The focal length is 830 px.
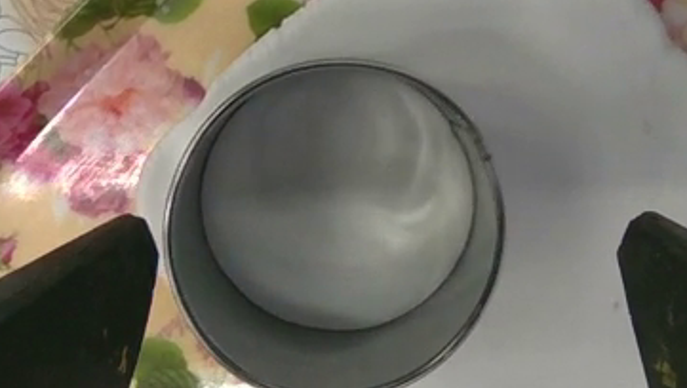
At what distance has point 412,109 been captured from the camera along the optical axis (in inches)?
7.55

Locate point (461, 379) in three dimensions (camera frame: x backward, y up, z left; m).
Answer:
(-0.205, -0.045, -0.029)

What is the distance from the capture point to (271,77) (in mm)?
189

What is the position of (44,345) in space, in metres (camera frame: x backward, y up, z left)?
(-0.104, -0.018, 0.036)

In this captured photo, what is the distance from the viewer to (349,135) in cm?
19.3

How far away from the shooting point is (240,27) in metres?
0.19

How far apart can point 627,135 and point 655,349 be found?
3.09 inches

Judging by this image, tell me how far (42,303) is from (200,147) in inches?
3.60

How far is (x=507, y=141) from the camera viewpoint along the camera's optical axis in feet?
0.63

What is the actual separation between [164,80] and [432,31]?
0.211ft

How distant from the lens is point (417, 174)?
0.20 metres

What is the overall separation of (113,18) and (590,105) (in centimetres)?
11.1

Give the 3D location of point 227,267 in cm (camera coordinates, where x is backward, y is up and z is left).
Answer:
(-20.1, -1.7, 2.7)

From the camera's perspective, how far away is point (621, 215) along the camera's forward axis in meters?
0.19

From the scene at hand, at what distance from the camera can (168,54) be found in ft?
0.64

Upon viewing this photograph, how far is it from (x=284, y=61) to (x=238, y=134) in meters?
0.02

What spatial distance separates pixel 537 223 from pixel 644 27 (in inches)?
2.05

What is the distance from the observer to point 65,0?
0.638 feet
